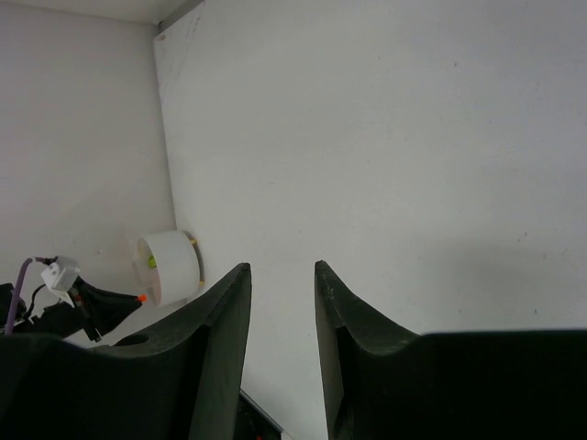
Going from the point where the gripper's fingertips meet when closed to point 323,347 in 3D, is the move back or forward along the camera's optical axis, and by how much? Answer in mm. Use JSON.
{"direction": "back", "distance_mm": 51}

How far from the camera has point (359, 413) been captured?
5.9cm

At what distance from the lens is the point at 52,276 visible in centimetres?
54.1

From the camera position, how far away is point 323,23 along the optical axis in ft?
1.219

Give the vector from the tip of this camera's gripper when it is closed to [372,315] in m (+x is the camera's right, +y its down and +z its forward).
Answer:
(0.024, 0.004, -0.060)

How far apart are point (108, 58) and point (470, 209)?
724 mm

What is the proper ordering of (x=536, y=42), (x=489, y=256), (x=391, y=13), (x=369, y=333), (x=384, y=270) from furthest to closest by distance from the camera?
(x=384, y=270), (x=391, y=13), (x=489, y=256), (x=536, y=42), (x=369, y=333)

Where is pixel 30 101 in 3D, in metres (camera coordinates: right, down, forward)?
(-0.471, -0.216, 0.637)

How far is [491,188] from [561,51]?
0.096 meters

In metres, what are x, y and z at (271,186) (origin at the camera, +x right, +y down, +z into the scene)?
(-0.032, -0.049, 0.497)

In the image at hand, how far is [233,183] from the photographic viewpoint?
22.92 inches

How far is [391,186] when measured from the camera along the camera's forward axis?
343mm

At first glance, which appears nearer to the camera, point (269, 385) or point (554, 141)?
point (554, 141)

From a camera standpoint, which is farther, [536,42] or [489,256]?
[489,256]

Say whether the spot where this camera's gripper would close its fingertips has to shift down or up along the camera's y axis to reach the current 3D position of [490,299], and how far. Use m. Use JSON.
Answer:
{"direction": "down", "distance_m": 0.042}

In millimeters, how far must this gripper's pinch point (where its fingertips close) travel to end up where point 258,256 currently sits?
417

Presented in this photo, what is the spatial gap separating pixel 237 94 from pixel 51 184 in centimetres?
42.1

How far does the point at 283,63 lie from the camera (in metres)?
0.431

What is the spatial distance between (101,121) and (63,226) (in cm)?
22.0

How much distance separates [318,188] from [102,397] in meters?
0.391

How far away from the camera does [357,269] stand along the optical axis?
1.311ft

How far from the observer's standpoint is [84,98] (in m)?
0.688

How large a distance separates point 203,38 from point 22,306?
508 mm

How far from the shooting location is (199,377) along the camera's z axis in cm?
6.9

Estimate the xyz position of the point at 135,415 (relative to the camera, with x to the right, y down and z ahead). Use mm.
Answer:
(-22, 27, 50)

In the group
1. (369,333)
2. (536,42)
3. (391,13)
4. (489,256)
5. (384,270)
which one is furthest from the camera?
(384,270)

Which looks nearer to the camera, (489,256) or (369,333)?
(369,333)
